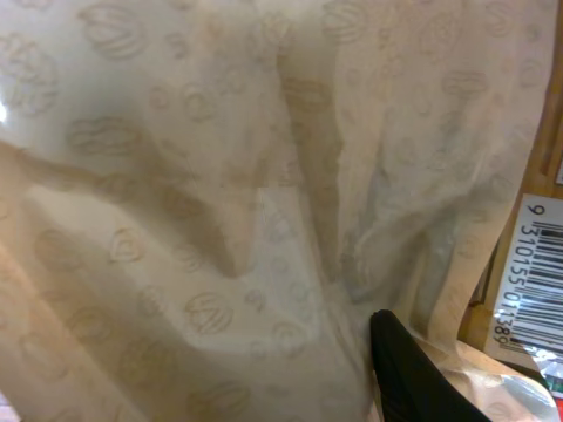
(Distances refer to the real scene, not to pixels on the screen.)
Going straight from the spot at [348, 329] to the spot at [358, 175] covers 4 cm.
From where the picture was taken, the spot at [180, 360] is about 8 cm away.
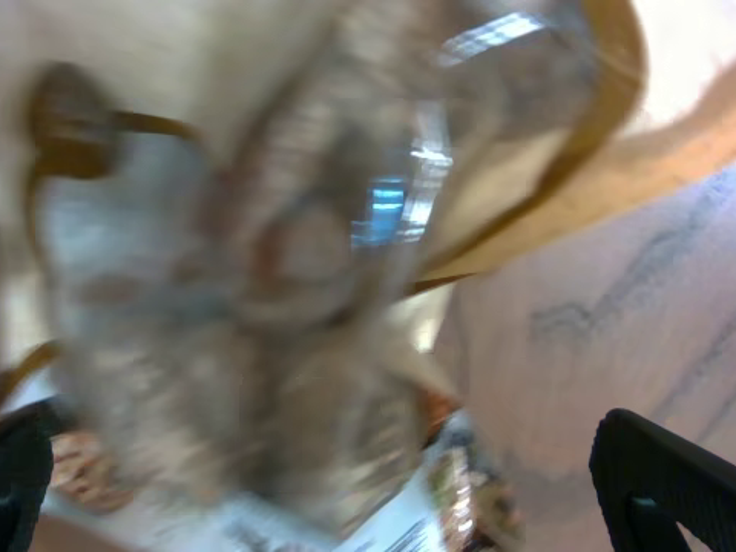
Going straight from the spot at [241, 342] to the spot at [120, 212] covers 4 cm.
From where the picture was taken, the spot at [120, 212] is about 11 cm away.
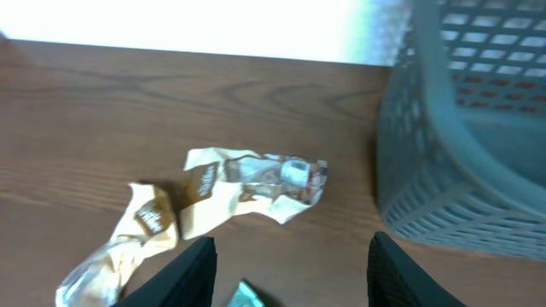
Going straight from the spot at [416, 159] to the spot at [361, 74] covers 35 cm.
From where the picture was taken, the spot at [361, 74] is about 55 cm away.
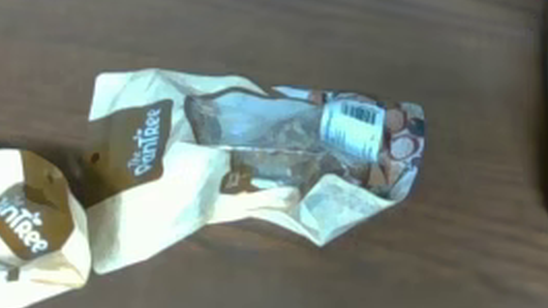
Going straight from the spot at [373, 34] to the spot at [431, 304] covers 20 cm.
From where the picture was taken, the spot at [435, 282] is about 43 cm away.
